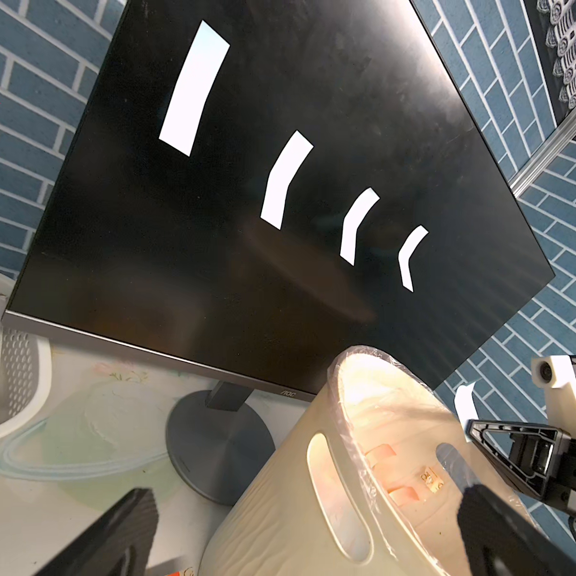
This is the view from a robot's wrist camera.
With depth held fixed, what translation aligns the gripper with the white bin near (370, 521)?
1.7 in to the right / 5.1 in down
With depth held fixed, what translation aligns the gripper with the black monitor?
0.8 in to the left / 1.0 in up
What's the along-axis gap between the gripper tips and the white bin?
2.9 in
